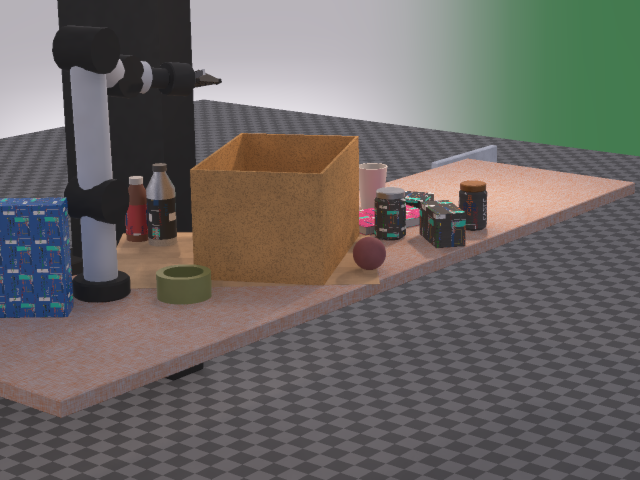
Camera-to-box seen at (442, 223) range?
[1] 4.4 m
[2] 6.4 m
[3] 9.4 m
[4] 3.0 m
[4]

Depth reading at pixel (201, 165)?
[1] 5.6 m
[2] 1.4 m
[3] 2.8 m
[3]

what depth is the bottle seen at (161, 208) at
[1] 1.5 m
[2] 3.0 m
[2]

